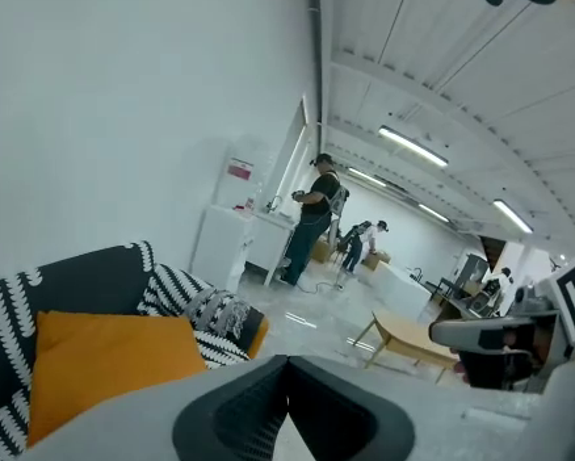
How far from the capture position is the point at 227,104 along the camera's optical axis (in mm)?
1057

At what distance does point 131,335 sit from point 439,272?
628.3cm

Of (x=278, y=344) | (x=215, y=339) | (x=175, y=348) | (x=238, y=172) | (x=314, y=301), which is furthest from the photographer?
(x=314, y=301)

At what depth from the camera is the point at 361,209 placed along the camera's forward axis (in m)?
4.88

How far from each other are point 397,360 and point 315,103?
400.3cm

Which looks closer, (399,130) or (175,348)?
(175,348)

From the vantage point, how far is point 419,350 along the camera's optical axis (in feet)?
4.15

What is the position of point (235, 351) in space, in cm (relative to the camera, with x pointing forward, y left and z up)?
(71.4, 21.9, -49.8)

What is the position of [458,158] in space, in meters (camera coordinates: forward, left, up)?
(2.815, -2.972, 1.369)

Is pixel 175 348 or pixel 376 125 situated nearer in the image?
pixel 175 348

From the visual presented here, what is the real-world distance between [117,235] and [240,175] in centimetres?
76.2

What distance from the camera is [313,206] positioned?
2.60m

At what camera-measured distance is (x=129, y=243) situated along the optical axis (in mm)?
717

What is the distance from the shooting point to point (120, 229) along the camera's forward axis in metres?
0.66

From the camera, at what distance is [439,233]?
15.184 ft

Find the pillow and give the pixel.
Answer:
(108, 360)

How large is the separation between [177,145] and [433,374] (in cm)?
315.3

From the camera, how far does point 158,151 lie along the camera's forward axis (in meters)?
0.73
